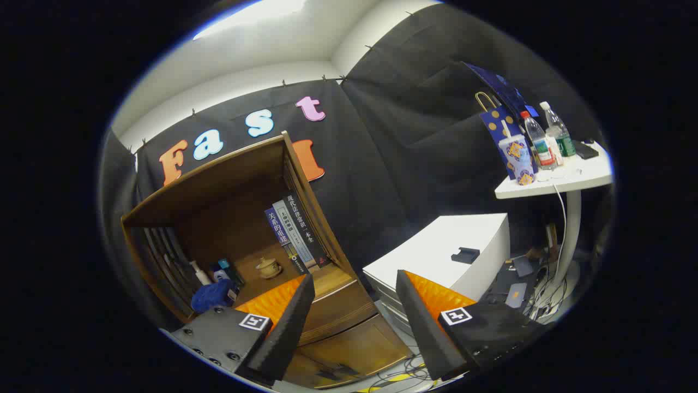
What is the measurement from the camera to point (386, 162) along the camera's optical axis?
1.511 metres

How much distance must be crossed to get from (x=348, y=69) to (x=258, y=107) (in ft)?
4.405

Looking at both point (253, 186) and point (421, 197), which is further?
point (421, 197)

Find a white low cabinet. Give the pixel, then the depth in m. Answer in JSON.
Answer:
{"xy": [436, 254], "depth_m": 0.581}

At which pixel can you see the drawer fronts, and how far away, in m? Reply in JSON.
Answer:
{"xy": [335, 314], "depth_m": 0.365}

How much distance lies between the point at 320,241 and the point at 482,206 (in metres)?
1.032

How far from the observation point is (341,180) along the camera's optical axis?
4.830ft

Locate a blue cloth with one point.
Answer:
(213,295)

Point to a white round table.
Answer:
(567, 180)

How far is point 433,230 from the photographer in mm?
807

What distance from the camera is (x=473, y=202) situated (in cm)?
100.3

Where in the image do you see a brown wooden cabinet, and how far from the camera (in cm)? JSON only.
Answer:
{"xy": [229, 218], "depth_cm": 63.9}

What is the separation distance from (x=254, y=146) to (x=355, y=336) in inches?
25.31

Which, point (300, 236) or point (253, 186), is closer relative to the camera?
point (300, 236)

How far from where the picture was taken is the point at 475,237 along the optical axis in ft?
1.786

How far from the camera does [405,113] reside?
1240 mm

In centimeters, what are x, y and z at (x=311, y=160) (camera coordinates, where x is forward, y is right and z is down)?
(141.7, -35.4, -40.8)

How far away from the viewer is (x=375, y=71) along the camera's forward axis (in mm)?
1287

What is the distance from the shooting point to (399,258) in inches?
26.57

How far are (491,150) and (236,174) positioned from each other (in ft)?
4.163

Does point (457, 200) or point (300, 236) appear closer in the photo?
point (300, 236)

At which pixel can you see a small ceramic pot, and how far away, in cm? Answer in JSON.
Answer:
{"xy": [268, 267], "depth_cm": 58.1}

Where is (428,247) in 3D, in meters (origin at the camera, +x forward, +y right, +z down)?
(0.658, 0.301, 0.203)
